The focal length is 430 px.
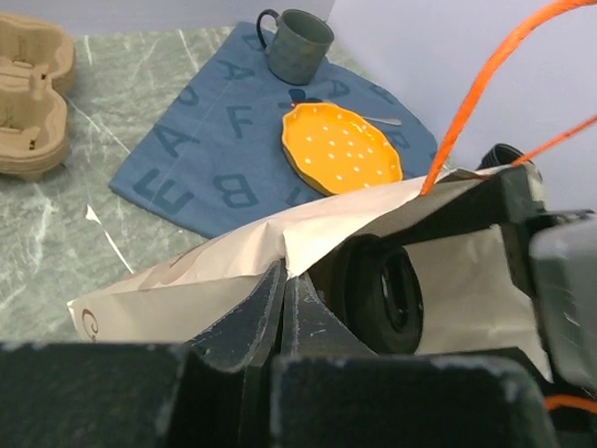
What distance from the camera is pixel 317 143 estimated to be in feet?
2.101

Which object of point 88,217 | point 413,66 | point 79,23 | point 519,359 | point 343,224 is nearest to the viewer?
point 343,224

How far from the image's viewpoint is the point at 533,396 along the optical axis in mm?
32

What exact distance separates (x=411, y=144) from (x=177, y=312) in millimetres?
641

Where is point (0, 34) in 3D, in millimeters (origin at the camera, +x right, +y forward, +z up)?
(-330, 479, 210)

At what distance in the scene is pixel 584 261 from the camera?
101mm

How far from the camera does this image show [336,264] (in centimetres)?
24.7

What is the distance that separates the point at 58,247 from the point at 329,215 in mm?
348

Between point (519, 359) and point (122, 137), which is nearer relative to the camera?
point (519, 359)

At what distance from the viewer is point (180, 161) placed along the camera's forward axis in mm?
525

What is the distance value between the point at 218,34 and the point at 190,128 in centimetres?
25.8

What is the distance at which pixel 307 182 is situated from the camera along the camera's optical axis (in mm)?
587

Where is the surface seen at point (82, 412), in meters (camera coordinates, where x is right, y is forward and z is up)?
(-0.016, 0.031, -0.014)

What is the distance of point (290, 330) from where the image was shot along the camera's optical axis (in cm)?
8.8

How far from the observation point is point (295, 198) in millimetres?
563

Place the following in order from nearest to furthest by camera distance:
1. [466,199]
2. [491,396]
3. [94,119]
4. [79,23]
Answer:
1. [491,396]
2. [466,199]
3. [94,119]
4. [79,23]

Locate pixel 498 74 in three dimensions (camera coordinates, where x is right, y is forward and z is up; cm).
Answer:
(34.1, 72.3, 25.6)

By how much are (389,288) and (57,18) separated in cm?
58.2

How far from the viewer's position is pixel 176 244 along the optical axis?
0.464 m

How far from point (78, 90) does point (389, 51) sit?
22.79 inches

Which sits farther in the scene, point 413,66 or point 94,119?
point 413,66

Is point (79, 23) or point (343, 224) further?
point (79, 23)

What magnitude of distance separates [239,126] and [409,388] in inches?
23.56
